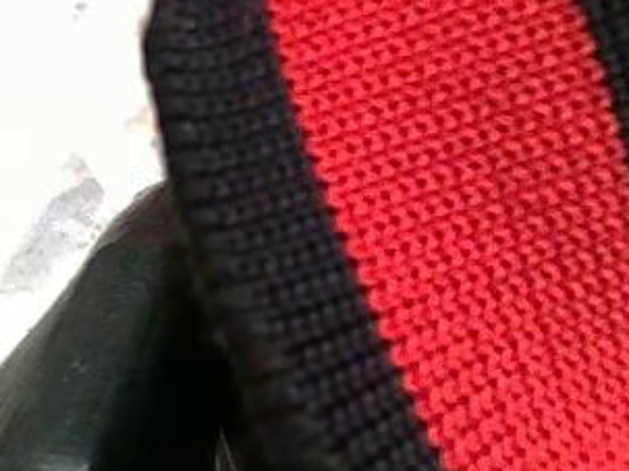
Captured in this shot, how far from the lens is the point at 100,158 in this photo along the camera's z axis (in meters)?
1.034

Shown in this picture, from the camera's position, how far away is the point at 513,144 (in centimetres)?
5.6

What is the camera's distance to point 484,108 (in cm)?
5.6

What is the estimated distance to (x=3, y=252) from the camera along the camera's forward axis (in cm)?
94.8

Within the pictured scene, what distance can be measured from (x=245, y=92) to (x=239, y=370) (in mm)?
20

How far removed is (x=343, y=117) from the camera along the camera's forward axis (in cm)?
5.7

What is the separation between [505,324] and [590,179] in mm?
12

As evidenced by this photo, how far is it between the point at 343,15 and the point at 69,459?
3.6cm

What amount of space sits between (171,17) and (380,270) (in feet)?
0.076

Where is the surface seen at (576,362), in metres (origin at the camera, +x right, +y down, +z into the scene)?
(0.018, 0.009, 0.058)

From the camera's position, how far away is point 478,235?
0.189 ft

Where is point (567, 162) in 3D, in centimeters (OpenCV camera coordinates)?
(1.7, -0.5, 5.6)

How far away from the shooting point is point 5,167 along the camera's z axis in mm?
1004

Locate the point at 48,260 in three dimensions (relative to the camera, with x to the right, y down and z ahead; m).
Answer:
(-0.296, 0.026, 0.953)

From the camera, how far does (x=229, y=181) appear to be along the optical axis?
0.058 meters

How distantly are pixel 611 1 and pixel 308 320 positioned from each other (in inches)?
1.17

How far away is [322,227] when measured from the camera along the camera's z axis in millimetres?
58
